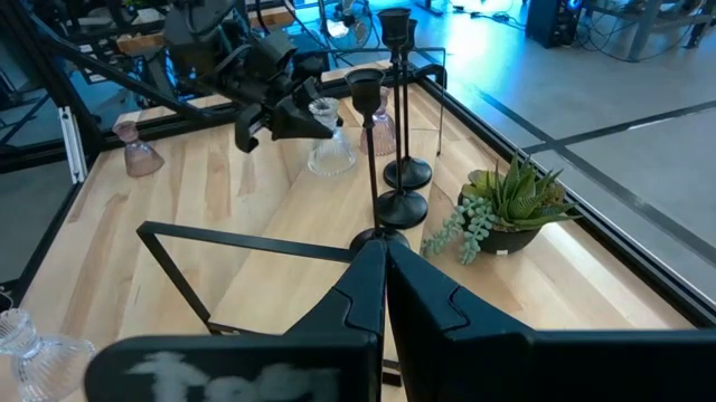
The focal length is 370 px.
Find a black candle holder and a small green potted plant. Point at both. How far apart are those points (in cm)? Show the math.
Black candle holder: pixel (364, 79), depth ≈ 36.0 cm
Small green potted plant: pixel (510, 202), depth ≈ 39.3 cm
Offset across the image ≈ 20.1 cm
Depth offset = 39.3 − 36.0 = 3.3 cm
Distance = √(offset across the image² + depth offset²) = √(20.1² + 3.3²) = 20.4 cm
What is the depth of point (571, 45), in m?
3.224
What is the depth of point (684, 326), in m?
0.359
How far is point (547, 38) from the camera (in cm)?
327.3
